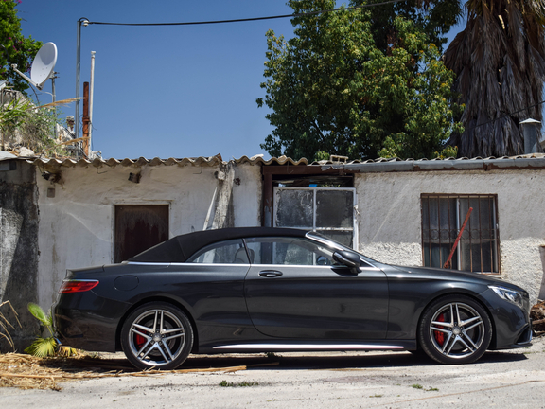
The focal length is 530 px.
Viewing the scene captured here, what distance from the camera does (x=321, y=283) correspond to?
510cm

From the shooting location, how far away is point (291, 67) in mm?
15719

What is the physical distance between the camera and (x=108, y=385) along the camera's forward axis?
14.8 feet

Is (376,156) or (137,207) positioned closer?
(137,207)

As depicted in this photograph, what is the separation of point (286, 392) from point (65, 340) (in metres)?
2.25

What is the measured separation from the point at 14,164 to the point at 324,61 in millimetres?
9860

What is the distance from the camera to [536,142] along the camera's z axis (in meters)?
10.3

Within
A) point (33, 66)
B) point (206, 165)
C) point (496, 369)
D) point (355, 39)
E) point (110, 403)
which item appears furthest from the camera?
point (355, 39)

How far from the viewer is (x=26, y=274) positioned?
7577 mm

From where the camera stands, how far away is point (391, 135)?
14.2 meters

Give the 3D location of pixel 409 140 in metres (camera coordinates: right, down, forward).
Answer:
(3.62, -1.69, 14.02)

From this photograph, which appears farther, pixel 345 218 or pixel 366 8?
pixel 366 8

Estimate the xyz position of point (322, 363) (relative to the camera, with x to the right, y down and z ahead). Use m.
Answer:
(0.52, 1.66, 5.55)

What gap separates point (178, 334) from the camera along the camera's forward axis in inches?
197

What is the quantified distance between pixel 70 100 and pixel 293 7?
8.90 metres

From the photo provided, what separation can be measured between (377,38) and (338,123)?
356 cm

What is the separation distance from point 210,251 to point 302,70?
11235 millimetres

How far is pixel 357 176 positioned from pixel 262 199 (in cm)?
147

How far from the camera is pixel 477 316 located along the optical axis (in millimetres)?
5148

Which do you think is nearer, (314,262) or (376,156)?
(314,262)

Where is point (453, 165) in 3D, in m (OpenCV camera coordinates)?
(2.69, -0.58, 7.85)

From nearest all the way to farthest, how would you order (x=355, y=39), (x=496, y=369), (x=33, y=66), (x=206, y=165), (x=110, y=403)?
(x=110, y=403)
(x=496, y=369)
(x=206, y=165)
(x=33, y=66)
(x=355, y=39)

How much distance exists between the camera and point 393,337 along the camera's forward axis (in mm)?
5072
